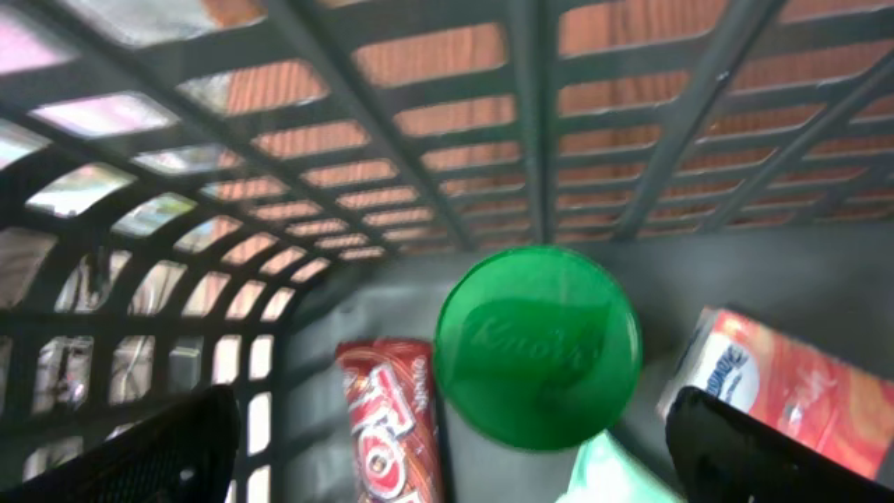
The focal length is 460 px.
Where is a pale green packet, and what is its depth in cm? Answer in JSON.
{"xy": [609, 477], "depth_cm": 19.0}
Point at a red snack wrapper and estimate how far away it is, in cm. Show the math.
Location: (386, 365)
Endpoints: (350, 425), (434, 419)
Apparent size = sqrt((434 - 350)^2 + (425 - 419)^2) = 84 px
Physical size ≈ 4.0 cm
Depth = focal length * physical size / apparent size = 460 * 4.0 / 84 = 21.9 cm
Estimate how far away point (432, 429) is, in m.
0.212
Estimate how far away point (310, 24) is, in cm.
7.2
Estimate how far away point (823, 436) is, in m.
0.169
